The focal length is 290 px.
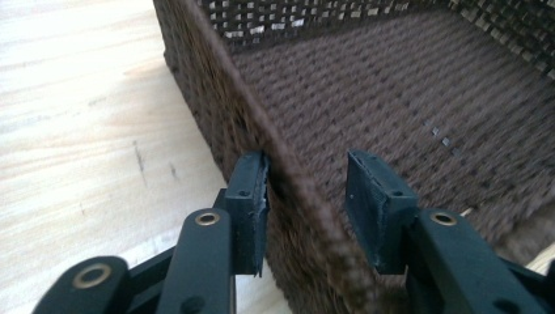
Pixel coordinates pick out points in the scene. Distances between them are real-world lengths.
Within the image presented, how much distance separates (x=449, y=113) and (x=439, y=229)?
24.7 cm

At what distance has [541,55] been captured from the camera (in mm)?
307

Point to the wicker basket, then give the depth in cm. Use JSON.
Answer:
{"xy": [365, 84], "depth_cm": 27.6}

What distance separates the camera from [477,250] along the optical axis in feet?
0.187

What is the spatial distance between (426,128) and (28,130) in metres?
0.330

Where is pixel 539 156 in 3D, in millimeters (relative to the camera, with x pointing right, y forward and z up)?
(233, 250, 1)

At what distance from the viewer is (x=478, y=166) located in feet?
0.783

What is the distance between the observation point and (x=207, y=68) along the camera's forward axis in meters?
0.156

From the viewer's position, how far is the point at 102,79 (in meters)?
0.255

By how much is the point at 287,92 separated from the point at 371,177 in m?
0.186

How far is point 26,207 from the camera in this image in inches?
7.43

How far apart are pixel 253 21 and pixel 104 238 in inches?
8.72

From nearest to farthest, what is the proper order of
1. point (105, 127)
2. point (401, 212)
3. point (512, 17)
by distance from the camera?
1. point (401, 212)
2. point (105, 127)
3. point (512, 17)

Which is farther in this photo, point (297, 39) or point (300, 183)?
point (297, 39)

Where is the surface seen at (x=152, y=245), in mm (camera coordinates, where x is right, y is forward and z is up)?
(-82, 184, -57)

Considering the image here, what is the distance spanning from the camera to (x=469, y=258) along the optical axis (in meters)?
0.055

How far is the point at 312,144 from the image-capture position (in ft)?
0.756

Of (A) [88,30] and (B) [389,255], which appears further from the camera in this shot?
(A) [88,30]
